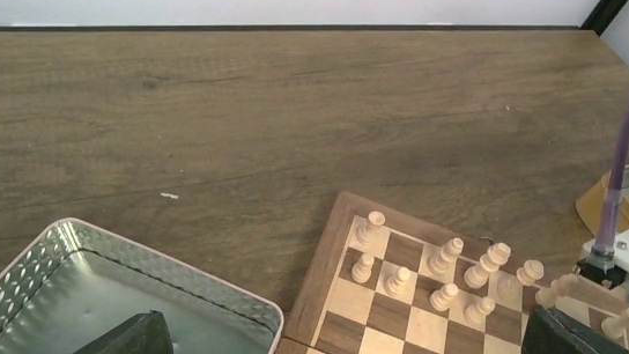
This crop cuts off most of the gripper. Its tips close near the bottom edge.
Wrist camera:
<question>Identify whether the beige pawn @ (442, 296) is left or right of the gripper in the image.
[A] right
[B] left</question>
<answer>A</answer>
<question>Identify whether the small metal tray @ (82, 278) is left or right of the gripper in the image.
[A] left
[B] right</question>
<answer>A</answer>
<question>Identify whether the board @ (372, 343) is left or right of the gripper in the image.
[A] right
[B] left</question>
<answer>A</answer>
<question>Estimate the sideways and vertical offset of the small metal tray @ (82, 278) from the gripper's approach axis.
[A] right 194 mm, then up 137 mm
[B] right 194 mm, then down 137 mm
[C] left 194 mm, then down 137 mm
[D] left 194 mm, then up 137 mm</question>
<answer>C</answer>
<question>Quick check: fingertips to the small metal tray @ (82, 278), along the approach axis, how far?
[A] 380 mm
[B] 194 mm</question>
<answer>B</answer>
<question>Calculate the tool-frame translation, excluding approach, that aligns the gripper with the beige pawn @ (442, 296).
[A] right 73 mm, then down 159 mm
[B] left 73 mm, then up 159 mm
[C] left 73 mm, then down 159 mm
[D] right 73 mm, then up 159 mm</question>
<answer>A</answer>
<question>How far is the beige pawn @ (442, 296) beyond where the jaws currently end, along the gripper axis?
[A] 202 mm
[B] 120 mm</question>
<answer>A</answer>
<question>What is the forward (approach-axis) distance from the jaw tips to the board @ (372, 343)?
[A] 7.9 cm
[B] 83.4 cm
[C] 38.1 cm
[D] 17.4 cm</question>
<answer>D</answer>
